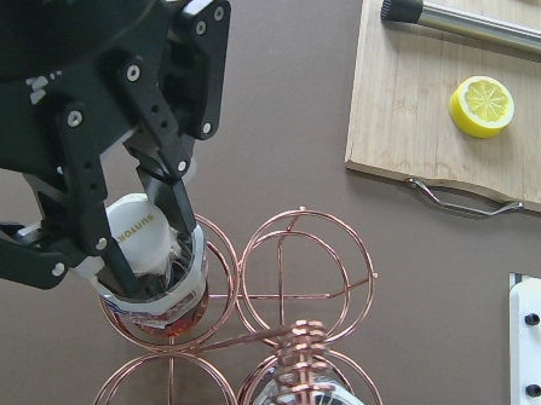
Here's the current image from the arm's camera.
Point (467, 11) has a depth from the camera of 58.4 cm.
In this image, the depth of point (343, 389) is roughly 30.7 cm.
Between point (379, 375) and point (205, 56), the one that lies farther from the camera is point (379, 375).
